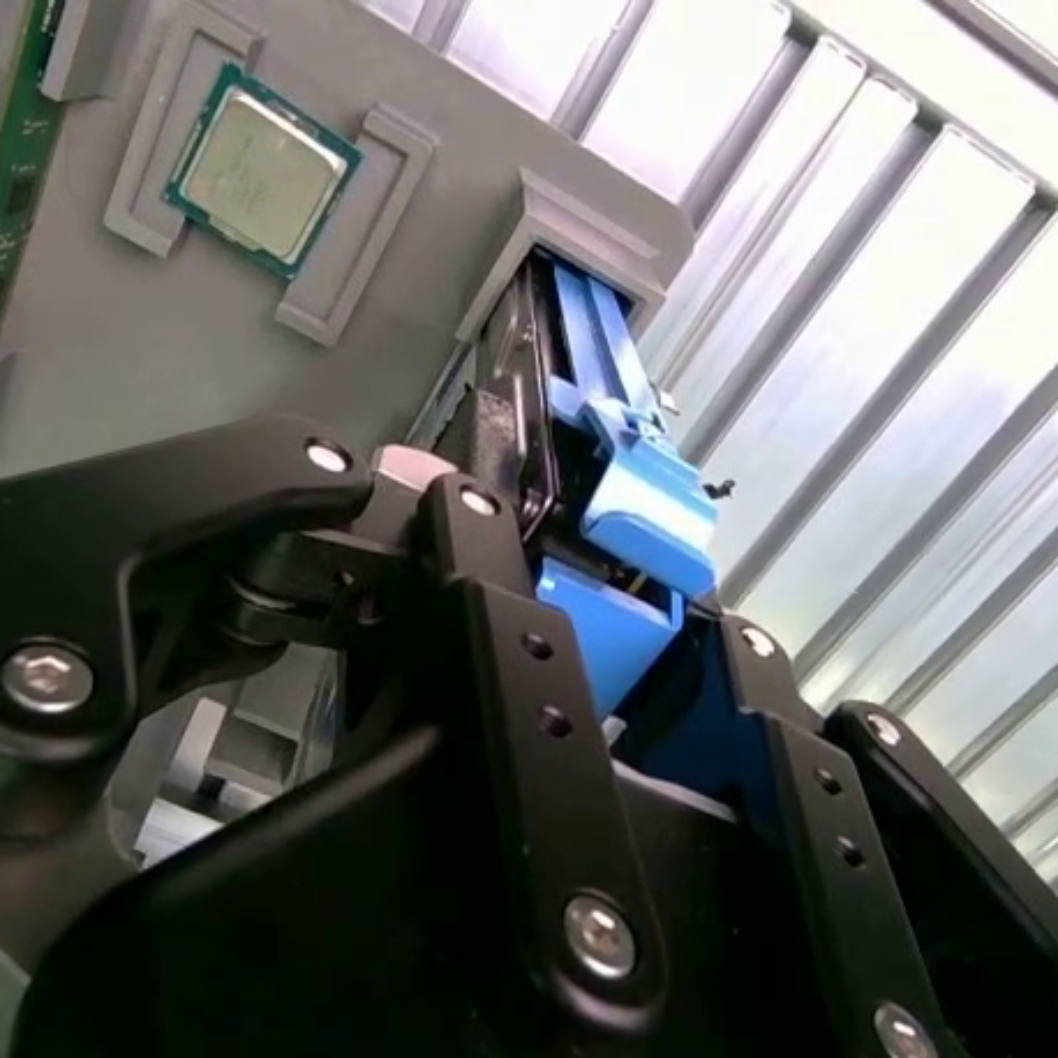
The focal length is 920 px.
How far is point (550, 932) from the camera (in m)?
0.060
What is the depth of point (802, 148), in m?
0.235
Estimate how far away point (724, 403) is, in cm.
27.0
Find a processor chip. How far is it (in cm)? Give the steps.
Pixel: (259, 179)
Edges: (196, 130), (327, 213)
Span in pixels = sqrt((327 - 196)^2 + (213 - 130)^2) = 155 px
Real span: about 3.6 cm
Distance from the camera = focal length * real span / span in pixels = 920 * 3.6 / 155 = 21.4 cm
